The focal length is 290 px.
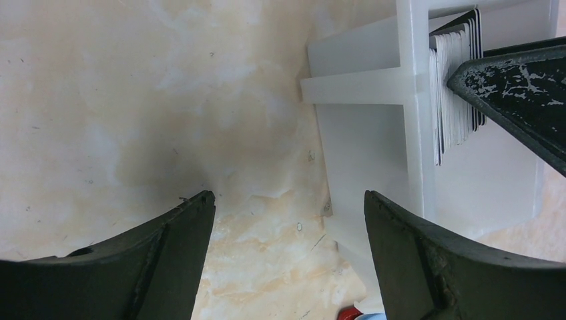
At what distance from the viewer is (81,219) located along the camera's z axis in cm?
12.6

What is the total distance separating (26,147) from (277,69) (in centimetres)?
11.9

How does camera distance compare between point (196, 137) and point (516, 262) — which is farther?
point (196, 137)

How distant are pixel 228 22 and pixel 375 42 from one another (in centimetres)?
7.3

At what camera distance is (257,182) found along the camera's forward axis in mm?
168

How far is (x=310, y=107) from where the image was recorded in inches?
6.99

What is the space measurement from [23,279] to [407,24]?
0.391 ft

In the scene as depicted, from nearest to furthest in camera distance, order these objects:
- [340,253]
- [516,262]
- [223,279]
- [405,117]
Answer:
[516,262] < [405,117] < [223,279] < [340,253]

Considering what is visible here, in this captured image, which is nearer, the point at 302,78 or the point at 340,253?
the point at 302,78

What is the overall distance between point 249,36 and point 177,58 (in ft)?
0.131

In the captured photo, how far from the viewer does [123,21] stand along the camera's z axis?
12.2 centimetres

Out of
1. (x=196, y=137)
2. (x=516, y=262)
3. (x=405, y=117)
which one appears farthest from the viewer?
(x=196, y=137)

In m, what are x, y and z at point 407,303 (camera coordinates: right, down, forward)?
(0.039, 0.047, 0.094)

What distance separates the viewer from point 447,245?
0.080m

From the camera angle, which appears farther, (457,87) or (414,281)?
(457,87)

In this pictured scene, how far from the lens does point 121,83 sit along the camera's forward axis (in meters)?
0.126

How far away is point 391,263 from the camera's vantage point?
0.109 meters

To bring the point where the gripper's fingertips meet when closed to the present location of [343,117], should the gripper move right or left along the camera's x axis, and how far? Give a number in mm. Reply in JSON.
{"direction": "right", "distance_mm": 30}

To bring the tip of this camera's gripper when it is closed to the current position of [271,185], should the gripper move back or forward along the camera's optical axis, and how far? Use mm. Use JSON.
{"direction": "forward", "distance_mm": 24}

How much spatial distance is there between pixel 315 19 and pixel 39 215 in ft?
0.551

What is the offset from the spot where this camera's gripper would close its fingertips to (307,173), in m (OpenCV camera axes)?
(0.012, -0.011, 0.035)

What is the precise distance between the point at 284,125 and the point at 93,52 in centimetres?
9.7

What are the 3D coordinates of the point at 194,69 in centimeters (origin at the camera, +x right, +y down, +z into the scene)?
(-4.5, -4.4, 14.0)

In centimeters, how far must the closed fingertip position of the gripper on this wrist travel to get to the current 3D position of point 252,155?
3.3

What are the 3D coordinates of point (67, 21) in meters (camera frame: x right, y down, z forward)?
(-0.088, -0.055, 0.113)

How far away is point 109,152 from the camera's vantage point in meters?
0.128

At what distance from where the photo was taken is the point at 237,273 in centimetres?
17.1
